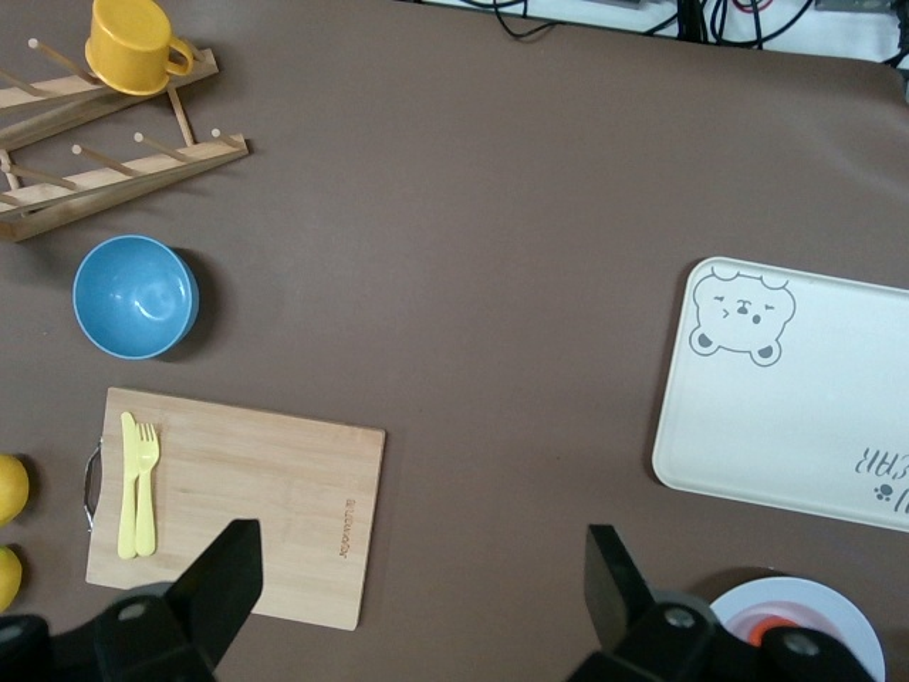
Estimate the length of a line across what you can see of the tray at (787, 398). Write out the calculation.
Physical span ≈ 26.5 cm
Edge pixels: (777, 506), (820, 275)
Span in the image = √((820 − 777)² + (506 − 275)²) = 235 px
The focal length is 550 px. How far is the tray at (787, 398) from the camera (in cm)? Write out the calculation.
Depth = focal length × physical span / span in the image = 550 × 26.5 / 235 = 62.0 cm
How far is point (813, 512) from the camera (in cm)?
62.2
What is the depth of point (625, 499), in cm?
63.4
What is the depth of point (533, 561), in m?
0.640
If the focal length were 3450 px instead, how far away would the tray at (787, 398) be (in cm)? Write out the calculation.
Depth = focal length × physical span / span in the image = 3450 × 26.5 / 235 = 389.0 cm
